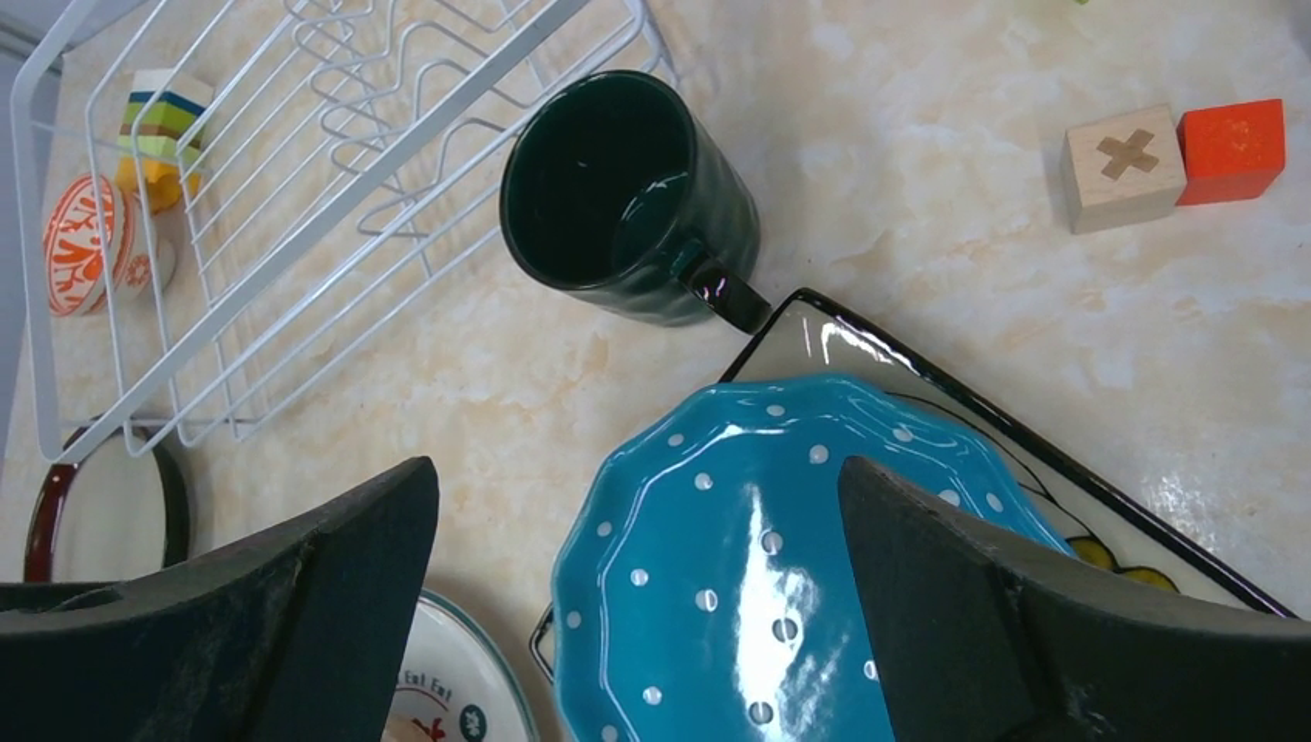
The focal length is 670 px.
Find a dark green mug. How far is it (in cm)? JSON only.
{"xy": [629, 223], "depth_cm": 33.7}
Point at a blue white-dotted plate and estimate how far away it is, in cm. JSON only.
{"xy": [711, 645], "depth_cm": 26.4}
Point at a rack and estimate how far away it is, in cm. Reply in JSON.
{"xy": [370, 108], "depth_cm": 46.2}
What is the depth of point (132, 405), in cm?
34.1
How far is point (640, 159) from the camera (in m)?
0.312
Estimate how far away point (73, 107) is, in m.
0.694
